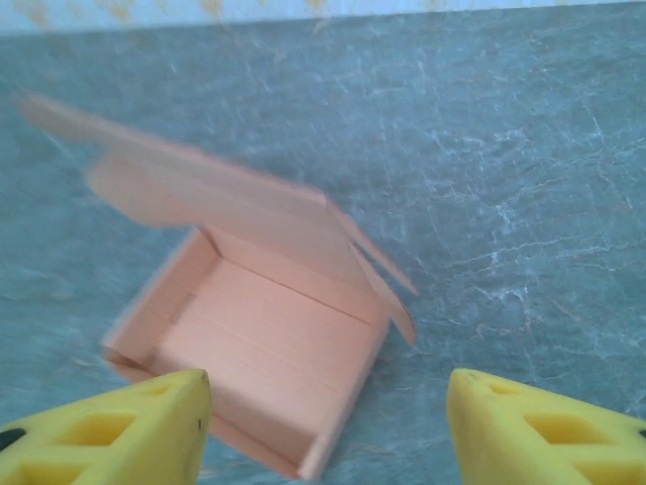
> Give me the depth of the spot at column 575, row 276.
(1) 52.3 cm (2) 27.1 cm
2
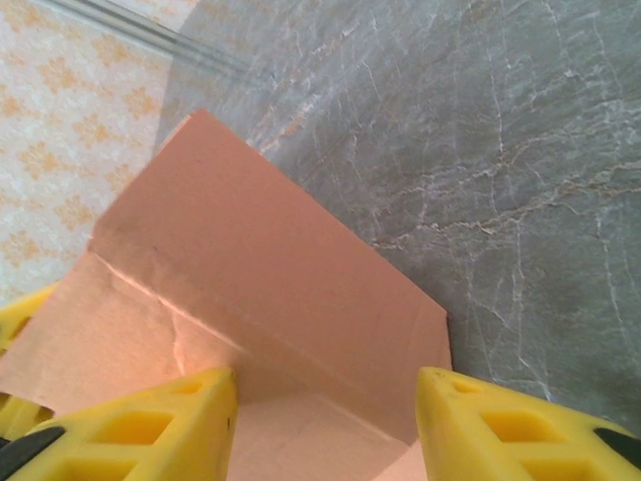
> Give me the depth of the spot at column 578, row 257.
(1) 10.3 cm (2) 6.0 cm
1
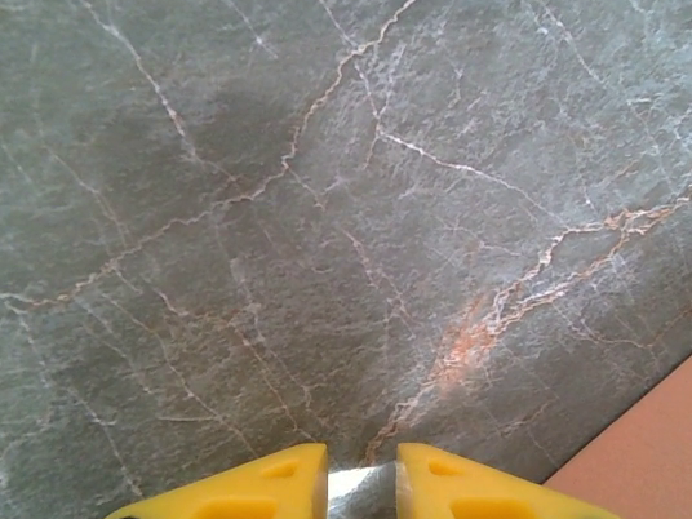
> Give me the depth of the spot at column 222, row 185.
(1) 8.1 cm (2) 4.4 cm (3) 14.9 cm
1
